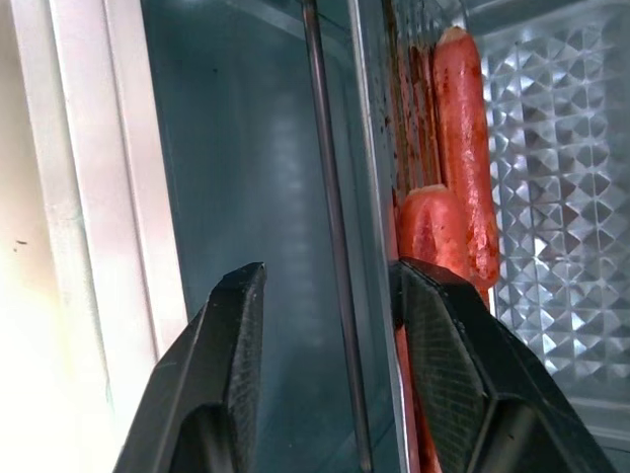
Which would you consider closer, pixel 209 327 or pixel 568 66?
pixel 209 327

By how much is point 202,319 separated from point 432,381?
0.147 ft

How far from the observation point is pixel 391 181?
0.101m

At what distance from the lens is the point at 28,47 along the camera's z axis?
8.4cm

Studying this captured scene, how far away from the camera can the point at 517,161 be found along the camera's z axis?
8.92 inches

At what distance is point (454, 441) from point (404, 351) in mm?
28

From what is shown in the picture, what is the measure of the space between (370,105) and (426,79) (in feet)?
0.179

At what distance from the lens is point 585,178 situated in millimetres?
210

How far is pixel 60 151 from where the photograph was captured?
3.46 inches

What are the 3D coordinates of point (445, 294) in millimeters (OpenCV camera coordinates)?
(24, 11, 75)

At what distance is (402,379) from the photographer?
95mm

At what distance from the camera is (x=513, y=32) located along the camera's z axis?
8.71 inches

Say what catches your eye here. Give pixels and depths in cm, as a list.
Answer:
- tray (554, 209): 21.8 cm

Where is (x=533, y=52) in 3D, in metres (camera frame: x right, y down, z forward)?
(0.119, -0.100, 0.218)

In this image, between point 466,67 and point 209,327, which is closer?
point 209,327

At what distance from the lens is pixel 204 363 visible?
0.210ft

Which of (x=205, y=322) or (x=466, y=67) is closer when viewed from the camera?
(x=205, y=322)
